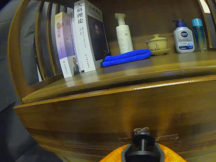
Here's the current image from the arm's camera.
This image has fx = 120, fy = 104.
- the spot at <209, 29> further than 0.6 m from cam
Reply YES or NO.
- NO
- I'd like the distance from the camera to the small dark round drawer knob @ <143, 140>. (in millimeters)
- Estimated at 122 mm.
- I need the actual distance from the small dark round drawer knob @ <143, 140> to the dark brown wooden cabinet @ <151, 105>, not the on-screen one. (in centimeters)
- I get 5.0 cm.
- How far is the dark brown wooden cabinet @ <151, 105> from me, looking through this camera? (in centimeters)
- I'd estimate 12.4 cm.
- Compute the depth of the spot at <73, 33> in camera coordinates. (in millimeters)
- 337 mm.
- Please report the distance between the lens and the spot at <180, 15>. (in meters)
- Its depth is about 0.354 m.
